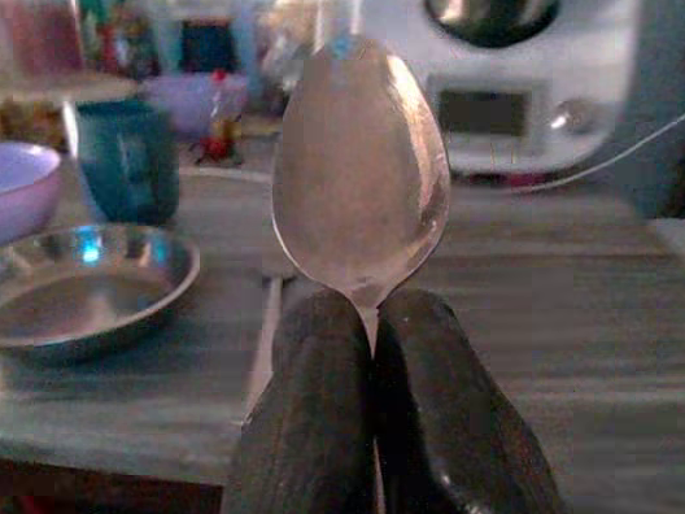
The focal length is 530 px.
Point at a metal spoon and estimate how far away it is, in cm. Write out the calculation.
Location: (358, 184)
Endpoints: (297, 269), (416, 81)
Size in the image = sqrt((416 - 297)^2 + (269 - 81)^2) = 222 px
Physical size: about 5.1 cm
Distance = focal length * physical size / size in the image = 530 * 5.1 / 222 = 12.2 cm
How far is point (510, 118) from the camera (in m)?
0.56
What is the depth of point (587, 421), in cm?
26.0
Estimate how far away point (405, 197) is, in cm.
11.8
